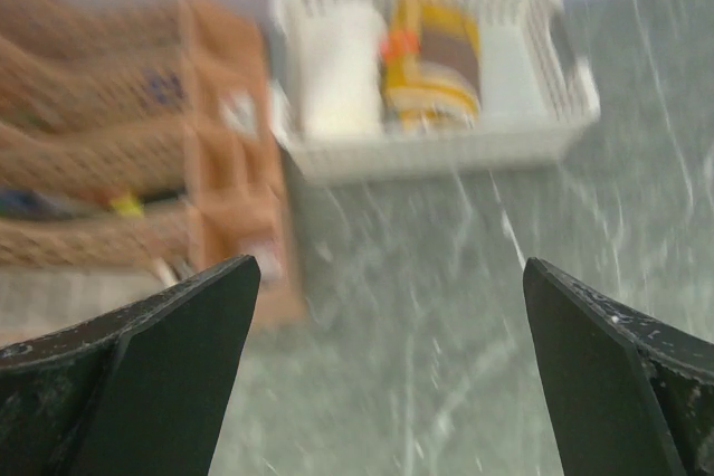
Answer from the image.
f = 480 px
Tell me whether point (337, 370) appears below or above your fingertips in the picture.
Below.
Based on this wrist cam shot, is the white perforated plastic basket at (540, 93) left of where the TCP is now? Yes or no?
No.
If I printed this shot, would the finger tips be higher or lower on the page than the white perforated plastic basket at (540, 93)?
Lower.
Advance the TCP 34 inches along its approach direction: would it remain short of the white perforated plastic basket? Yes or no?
No.
